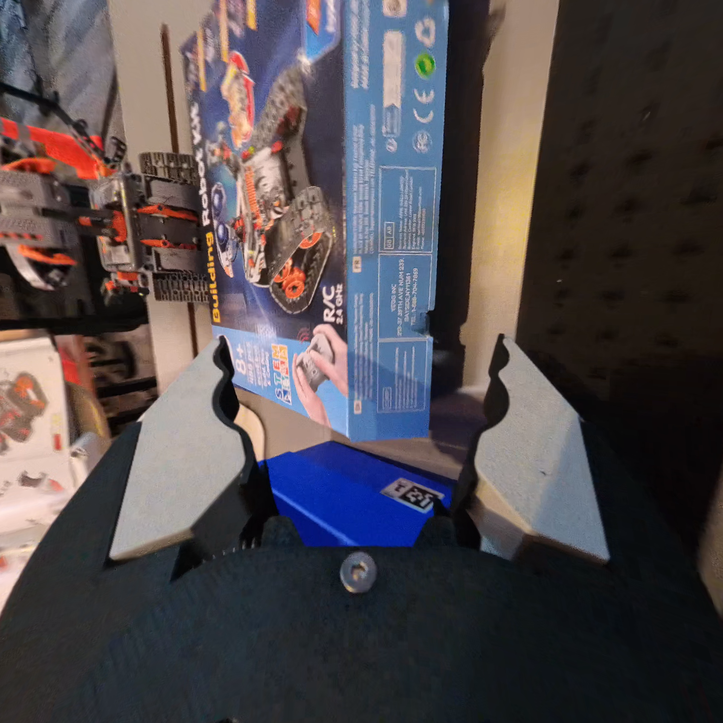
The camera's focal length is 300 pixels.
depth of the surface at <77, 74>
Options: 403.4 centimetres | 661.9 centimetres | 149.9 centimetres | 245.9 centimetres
245.9 centimetres
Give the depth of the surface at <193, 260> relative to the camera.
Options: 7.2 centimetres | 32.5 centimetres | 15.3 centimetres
32.5 centimetres
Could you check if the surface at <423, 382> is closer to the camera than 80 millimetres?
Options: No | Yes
No
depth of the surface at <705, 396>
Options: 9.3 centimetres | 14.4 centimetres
14.4 centimetres
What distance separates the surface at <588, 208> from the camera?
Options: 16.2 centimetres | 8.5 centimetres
16.2 centimetres
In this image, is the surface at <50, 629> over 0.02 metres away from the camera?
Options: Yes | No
Yes
